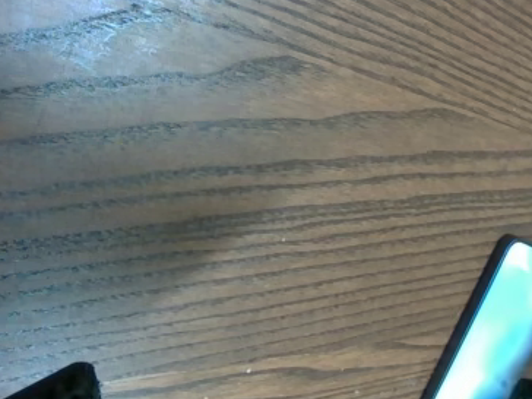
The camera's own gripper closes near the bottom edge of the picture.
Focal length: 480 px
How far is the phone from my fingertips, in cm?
about 22.5 cm
